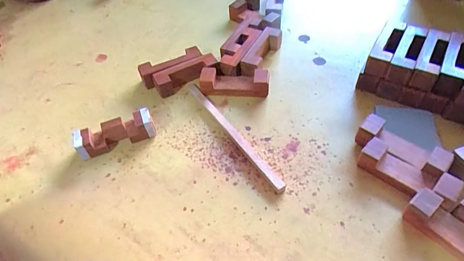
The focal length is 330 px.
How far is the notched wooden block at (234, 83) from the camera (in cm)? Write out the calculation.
Edges: (199, 80), (269, 83)
True span ≈ 8.0 cm
Span in pixels = sqrt((269 - 199)^2 + (83 - 80)^2) = 70 px
Depth = focal length * true span / span in pixels = 330 * 8.0 / 70 = 37.7 cm
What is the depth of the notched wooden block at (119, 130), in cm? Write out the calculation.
Edges: (73, 147), (152, 120)
True span ≈ 8.6 cm
Span in pixels = sqrt((152 - 73)^2 + (147 - 120)^2) = 83 px
Depth = focal length * true span / span in pixels = 330 * 8.6 / 83 = 34.2 cm
